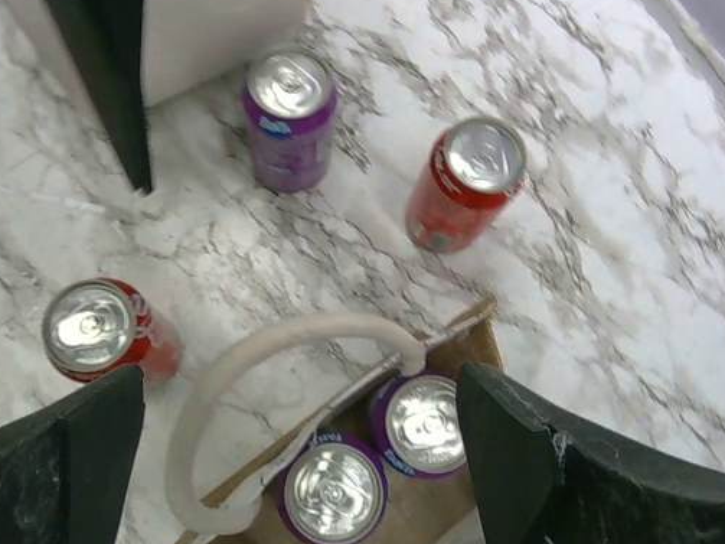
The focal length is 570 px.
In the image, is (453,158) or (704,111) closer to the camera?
(453,158)

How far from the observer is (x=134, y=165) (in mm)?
181

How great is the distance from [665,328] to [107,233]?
18.23 inches

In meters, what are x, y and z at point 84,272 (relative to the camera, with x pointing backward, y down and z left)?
(-0.436, 0.000, 0.220)

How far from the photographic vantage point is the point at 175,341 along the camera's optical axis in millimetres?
404

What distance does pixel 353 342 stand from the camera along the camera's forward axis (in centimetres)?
44.6

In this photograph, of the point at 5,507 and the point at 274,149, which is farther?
the point at 274,149

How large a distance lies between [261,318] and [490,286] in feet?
0.616

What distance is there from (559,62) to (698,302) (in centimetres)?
24.5

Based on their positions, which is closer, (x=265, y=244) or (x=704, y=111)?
(x=265, y=244)

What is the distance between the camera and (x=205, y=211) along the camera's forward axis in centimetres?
46.2

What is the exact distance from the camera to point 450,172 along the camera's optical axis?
37.1cm

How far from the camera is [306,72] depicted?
379 mm

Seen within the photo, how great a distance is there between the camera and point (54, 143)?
18.22 inches

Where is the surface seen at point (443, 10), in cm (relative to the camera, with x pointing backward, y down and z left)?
(-54.2, -24.1, -7.4)

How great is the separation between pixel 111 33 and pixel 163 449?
0.332m

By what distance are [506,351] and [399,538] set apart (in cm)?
16.6

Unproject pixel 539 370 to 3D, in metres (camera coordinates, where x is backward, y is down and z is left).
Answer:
(-0.457, 0.078, -0.141)

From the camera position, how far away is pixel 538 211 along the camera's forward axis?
0.496 meters

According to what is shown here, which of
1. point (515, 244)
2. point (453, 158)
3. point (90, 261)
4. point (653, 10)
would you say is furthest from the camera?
point (653, 10)

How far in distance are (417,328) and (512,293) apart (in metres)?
0.085

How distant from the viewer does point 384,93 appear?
0.511 metres

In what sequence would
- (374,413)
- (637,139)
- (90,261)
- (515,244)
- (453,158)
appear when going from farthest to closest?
(637,139), (515,244), (90,261), (453,158), (374,413)
